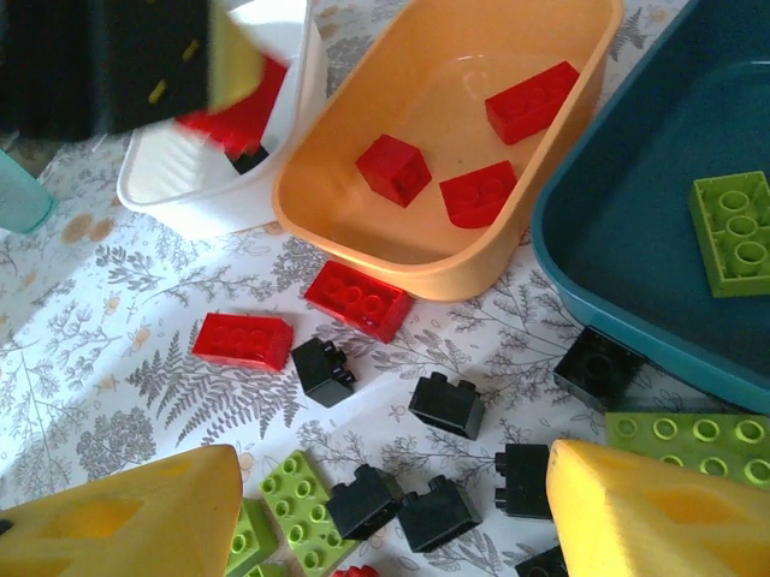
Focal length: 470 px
sideways offset of the black bricks located at (445, 405) from fingertips ... 2.9 cm right
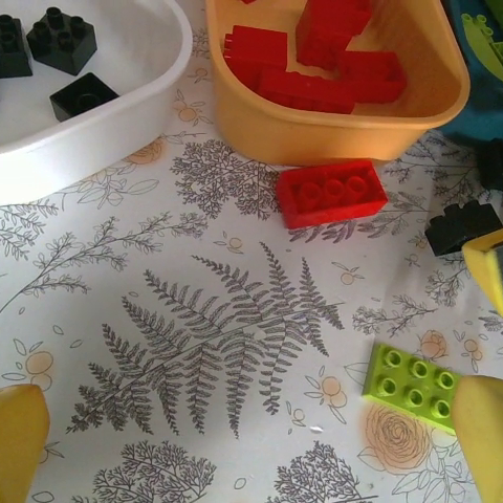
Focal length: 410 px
sideways offset of the teal tub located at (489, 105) from fingertips ... 16.3 cm right
